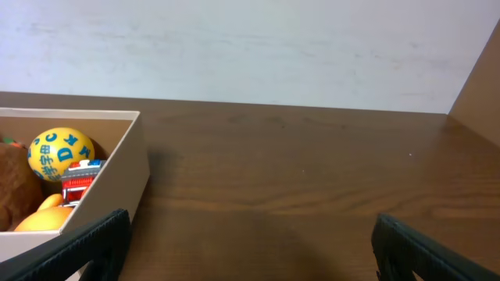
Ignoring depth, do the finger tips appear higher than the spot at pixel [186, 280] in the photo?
Yes.

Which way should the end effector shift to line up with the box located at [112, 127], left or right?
For the box, it's left.

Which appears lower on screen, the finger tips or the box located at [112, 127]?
In the camera image, the finger tips appear lower than the box located at [112, 127].

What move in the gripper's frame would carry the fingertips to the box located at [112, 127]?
The TCP reaches the box located at [112, 127] after a tool-frame translation of 173 millimeters left, 48 millimeters down and 223 millimeters forward.

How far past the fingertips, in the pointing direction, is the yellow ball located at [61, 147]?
170 millimeters or so.

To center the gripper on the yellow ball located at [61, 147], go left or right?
Left, that's it.

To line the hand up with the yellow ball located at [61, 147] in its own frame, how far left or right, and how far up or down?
The gripper should go 202 millimeters left and 49 millimeters down.

